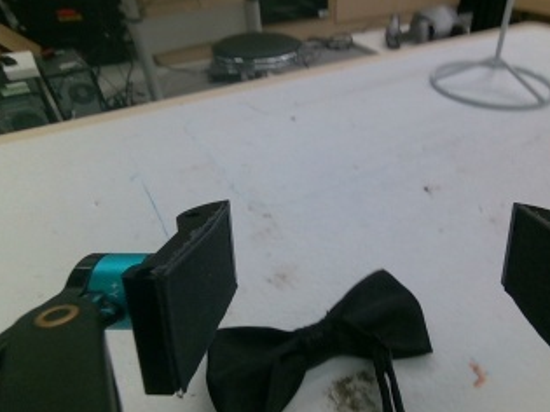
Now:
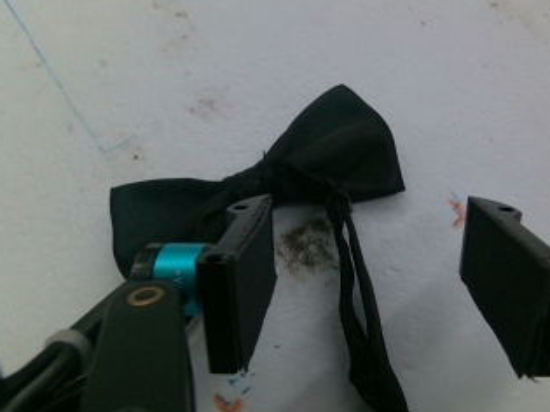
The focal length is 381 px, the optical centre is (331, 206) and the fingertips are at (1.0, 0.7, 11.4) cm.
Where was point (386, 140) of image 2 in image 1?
[416, 310]
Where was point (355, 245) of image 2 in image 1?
[395, 389]
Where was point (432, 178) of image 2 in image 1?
[454, 345]
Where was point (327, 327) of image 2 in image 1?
out of view
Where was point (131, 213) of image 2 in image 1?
[221, 351]
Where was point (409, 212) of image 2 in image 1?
[436, 371]
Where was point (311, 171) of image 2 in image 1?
[362, 328]
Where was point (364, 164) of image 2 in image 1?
[400, 328]
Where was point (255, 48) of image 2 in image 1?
[319, 240]
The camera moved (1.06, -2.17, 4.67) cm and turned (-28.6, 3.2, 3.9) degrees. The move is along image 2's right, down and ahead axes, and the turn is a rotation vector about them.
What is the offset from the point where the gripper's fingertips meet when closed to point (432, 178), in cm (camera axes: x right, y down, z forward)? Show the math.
In image 1: (454, 345)
Lens distortion: small
Without the rotation = (454, 345) rotated by (28.6, -3.2, -3.9) degrees = (428, 141)
Shift in y = 141 − 178 = -37 px
Pixels from centre = 141 − 206 = -65 px
Depth = (focal length × move down − pixels from centre × move ahead) / shift = (381 × (-2.17) − (-65) × 4.67) / (-37) = (-826.77 − (-303.55)) / (-37) = -523.22 / (-37) = 14.1 cm
Right of the camera = (x − centre x) × depth / focal length = (432 − 331) × 14.1 / 381 = 3.7 cm
Down from the camera = (y − centre y) × depth / focal length = (178 − 206) × 14.1 / 381 = -1.0 cm
Offset = (right, down, depth) − fingertips = (3.7, -1.0, 14.1) − (1.0, 0.7, 11.4) = (2.7, -1.7, 2.7) cm
Between the fingers? no
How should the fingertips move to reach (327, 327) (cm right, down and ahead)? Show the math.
In image 1: out of view, so can't triangulate
Depth by eye ≈ 12.3 cm
Right of the camera = (x − centre x) × depth / focal length = (327 − 331) × 12.3 / 381 = -0.1 cm
Down from the camera = (y − centre y) × depth / focal length = (327 − 206) × 12.3 / 381 = 3.9 cm
Offset = (right, down, depth) − fingertips = (-0.1, 3.9, 12.3) − (1.0, 0.7, 11.4) = (-1.1, 3.2, 0.9) cm
Between the fingers? no
